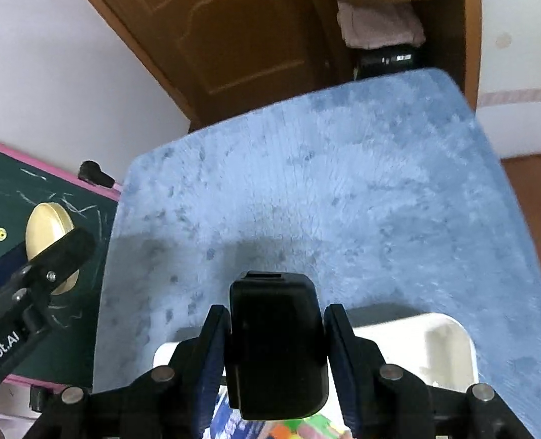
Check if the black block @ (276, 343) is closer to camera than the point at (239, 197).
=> Yes.
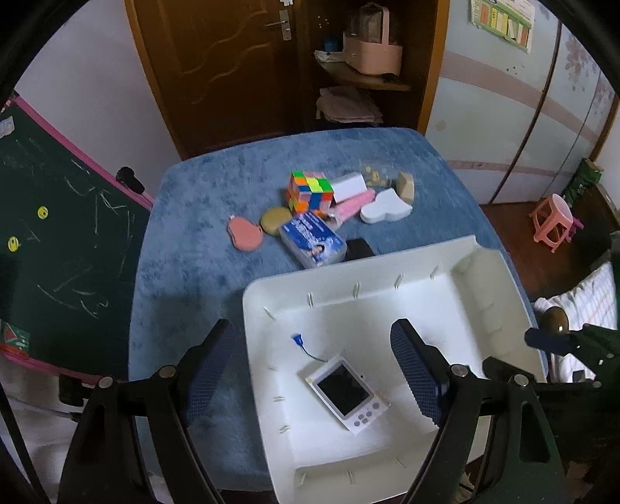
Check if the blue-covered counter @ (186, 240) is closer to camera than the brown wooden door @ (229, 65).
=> Yes.
